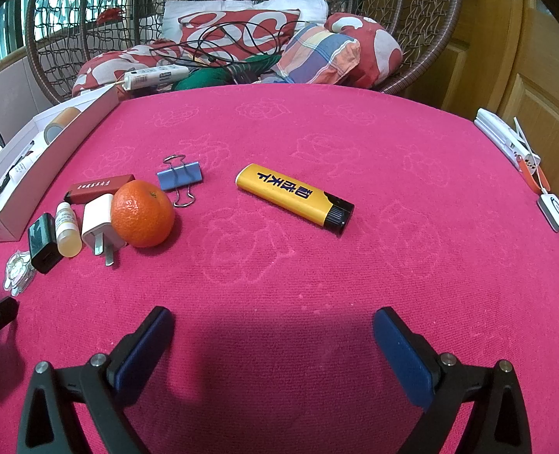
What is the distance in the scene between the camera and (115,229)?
11.2 cm

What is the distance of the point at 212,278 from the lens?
124 millimetres

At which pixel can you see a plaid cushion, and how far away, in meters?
(314,57), 0.337 meters

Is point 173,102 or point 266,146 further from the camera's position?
point 173,102

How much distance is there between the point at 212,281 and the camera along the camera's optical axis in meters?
0.122

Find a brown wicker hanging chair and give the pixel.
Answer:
[411,34]

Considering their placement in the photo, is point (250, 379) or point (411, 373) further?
point (250, 379)

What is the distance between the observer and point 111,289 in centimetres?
11.5

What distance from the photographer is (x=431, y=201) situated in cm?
16.8

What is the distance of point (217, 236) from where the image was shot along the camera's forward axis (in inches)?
5.56

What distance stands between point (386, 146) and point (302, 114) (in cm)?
9.9

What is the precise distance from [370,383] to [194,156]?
209mm

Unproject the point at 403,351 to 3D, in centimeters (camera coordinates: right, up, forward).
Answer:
(4.7, -4.6, 7.2)

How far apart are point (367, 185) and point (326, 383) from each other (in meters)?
0.141

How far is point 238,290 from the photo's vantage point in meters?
0.120

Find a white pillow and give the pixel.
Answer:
[206,7]

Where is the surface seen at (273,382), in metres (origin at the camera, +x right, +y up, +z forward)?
(-0.002, -0.070, 0.091)

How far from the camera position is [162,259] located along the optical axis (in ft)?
0.426

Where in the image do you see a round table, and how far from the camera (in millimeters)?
[314, 131], 225 millimeters

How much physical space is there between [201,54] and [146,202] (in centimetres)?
67.0

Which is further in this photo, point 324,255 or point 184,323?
point 324,255
